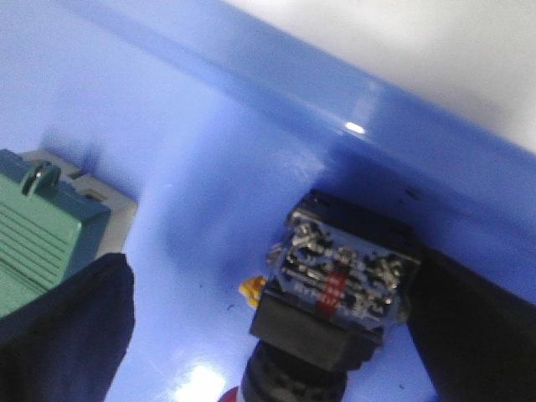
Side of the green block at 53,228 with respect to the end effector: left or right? Left.
